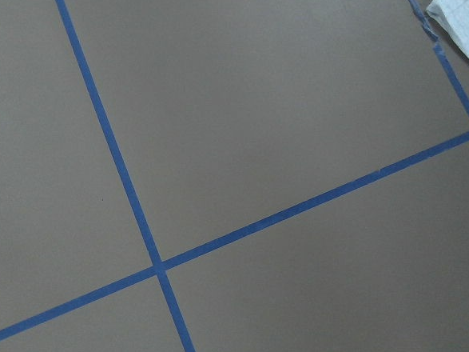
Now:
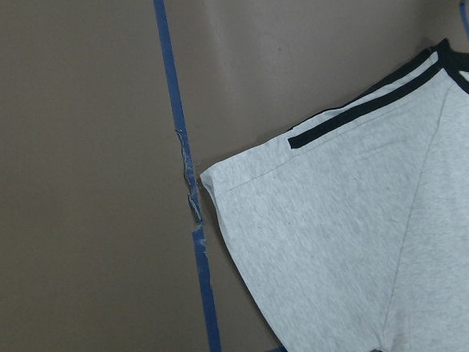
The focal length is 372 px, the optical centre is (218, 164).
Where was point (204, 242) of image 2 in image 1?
[443, 53]
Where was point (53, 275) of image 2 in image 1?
[354, 91]
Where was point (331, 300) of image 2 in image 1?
out of view
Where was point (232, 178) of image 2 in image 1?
[451, 4]
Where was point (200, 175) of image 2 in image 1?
[427, 8]
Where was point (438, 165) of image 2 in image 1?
out of view
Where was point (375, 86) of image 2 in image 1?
out of view
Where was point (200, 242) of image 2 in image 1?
[440, 53]
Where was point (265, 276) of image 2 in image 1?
out of view
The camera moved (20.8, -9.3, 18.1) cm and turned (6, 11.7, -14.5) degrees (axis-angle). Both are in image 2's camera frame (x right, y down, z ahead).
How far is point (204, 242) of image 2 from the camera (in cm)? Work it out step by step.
Same point in image 1: (443, 53)
Lens distortion: small
With the camera's turn undone = (443, 53) rotated by (-6, -11.7, 14.5) degrees = (360, 146)
Disparity in x = 360 - 204 = 156 px
Pixels from centre = 360 - 218 = 142 px
Depth = (focal length * move right - pixels from centre * move ahead) / disparity = (372 * 20.8 - 142 * 18.1) / 156 = (7737.6 - 2570.2) / 156 = 5167.4 / 156 = 33.1 cm
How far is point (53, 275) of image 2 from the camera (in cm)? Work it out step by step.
Same point in image 1: (354, 91)
Lens distortion: small
With the camera's turn undone = (354, 91) rotated by (-6, -11.7, 14.5) degrees = (281, 158)
Disparity in x = 281 - 53 = 228 px
Pixels from centre = 281 - 218 = 63 px
Depth = (focal length * move right - pixels from centre * move ahead) / disparity = (372 * 20.8 - 63 * 18.1) / 228 = (7737.6 - 1140.3) / 228 = 6597.3 / 228 = 28.9 cm
